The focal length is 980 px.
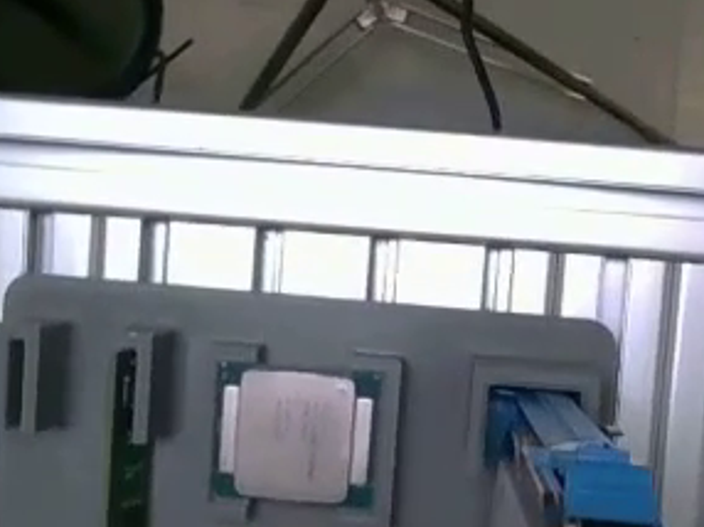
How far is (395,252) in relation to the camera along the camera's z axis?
1.099 feet

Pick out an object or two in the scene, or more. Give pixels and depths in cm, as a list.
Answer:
- green memory stick [126, 510]: 31.7 cm

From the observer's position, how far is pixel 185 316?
33.2 cm

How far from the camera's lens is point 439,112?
3.622 ft

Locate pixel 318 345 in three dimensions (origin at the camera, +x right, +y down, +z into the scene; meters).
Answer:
(-0.010, 0.028, 0.326)

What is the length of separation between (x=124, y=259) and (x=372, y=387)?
0.317ft

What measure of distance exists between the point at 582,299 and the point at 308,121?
0.111m

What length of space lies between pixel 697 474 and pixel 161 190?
0.207m

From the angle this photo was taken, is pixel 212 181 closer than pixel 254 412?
No

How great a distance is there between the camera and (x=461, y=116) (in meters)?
1.102

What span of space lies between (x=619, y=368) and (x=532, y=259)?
47 millimetres

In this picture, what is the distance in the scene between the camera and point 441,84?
110.3 cm

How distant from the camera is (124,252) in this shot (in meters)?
0.343

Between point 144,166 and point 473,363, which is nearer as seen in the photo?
point 473,363

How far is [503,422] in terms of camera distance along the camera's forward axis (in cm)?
30.1

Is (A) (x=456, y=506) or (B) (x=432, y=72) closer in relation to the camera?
(A) (x=456, y=506)

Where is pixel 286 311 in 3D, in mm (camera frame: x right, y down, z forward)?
(-21, 16, 329)

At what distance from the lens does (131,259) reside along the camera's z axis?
342 mm
